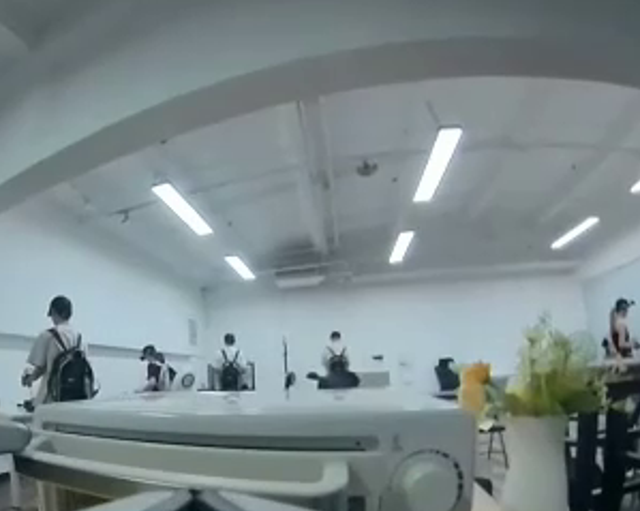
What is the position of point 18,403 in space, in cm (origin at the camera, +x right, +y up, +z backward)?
(-265.4, -124.9, -181.0)

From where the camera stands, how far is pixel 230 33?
1281mm

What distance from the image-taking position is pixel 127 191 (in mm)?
3367

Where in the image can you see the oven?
(262, 426)

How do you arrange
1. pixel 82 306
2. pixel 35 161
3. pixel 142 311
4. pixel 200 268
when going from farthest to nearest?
1. pixel 200 268
2. pixel 142 311
3. pixel 82 306
4. pixel 35 161

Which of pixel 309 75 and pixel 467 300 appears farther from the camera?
pixel 467 300

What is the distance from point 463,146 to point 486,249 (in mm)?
2698

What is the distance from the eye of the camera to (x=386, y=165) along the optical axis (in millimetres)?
4181

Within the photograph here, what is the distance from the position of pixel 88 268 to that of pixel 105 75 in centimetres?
264.0

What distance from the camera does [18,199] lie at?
1.36m

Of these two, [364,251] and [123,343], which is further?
[364,251]

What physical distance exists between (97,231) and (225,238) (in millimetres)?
2016

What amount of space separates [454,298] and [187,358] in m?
4.77

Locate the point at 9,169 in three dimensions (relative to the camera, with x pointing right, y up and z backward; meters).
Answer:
(-1.571, 0.574, -1.212)

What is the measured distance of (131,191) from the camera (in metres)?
3.40

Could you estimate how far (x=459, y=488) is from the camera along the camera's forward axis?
0.19 meters

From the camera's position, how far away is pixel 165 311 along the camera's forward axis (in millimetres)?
4556

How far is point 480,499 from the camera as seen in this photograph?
1.850ft
